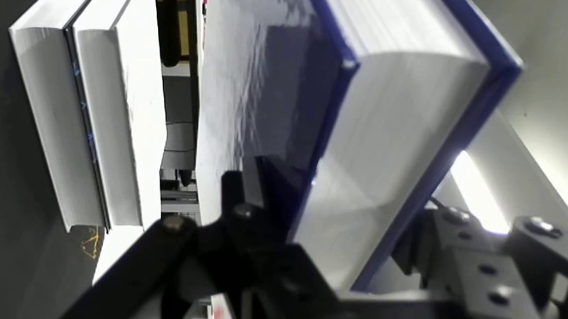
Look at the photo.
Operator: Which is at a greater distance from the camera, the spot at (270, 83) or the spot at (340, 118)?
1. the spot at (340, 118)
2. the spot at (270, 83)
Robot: 2. the spot at (270, 83)
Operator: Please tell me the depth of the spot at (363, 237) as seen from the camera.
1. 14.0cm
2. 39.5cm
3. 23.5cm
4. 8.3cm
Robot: 1. 14.0cm
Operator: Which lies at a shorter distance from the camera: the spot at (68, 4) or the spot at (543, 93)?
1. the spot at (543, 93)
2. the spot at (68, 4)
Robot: 2. the spot at (68, 4)
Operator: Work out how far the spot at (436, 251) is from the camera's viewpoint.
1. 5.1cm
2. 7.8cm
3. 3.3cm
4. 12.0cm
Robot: 4. 12.0cm
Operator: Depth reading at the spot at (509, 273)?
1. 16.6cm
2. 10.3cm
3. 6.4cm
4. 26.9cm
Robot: 2. 10.3cm
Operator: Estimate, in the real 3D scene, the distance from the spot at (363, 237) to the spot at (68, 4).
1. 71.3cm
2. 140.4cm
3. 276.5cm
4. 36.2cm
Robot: 4. 36.2cm
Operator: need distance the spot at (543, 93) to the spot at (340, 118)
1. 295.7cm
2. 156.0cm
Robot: 1. 295.7cm
